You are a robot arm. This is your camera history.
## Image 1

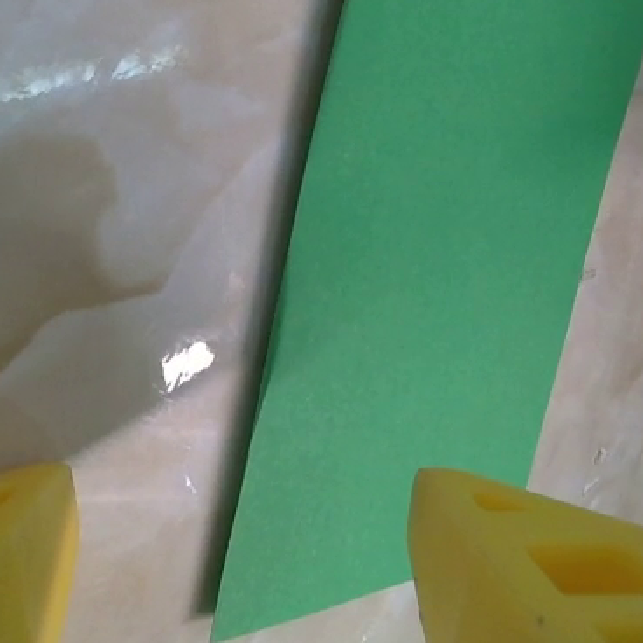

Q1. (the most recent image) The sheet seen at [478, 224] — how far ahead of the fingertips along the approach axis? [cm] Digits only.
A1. 7

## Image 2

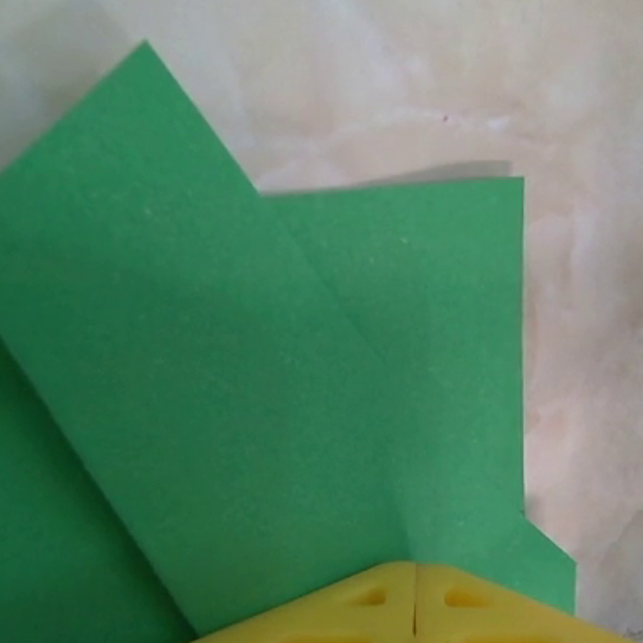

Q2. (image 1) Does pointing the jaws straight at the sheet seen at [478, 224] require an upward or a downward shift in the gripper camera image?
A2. up

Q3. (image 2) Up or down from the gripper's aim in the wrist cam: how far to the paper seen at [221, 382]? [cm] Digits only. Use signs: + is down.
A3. -4

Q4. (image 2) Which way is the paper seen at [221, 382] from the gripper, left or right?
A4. left

